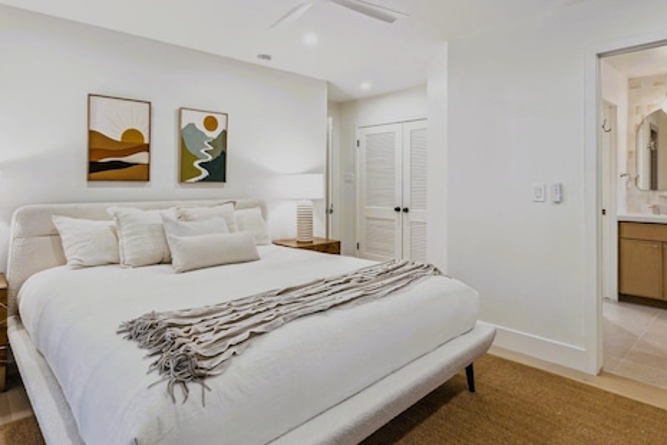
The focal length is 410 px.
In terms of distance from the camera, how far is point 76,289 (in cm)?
203

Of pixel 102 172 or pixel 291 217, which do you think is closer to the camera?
pixel 102 172

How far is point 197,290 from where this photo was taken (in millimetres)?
2032

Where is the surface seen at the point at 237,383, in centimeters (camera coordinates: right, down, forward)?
(-30, 49, 126)

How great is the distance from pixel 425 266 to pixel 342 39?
6.57 feet

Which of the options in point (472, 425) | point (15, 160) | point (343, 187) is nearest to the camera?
point (472, 425)

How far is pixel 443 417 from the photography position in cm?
224

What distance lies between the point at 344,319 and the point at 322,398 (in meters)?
0.32

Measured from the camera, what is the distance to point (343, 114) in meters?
5.84

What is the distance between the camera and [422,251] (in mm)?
5041

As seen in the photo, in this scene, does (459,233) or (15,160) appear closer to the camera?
(15,160)

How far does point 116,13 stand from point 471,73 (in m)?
2.75

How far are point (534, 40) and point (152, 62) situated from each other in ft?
9.87

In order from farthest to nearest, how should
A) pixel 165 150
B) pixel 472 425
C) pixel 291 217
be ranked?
1. pixel 291 217
2. pixel 165 150
3. pixel 472 425

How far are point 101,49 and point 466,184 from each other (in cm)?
312

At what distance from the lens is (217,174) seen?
3.77 meters

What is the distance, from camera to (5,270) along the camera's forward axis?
270cm

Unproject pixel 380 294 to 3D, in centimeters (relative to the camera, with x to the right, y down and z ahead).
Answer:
(22, 35, 200)

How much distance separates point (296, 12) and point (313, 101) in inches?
98.1

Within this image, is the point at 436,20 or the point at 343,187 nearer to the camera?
the point at 436,20

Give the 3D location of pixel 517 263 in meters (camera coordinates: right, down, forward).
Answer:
(1.38, 0.30, 3.17)

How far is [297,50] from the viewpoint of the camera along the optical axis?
359cm

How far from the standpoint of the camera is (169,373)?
3.96 feet
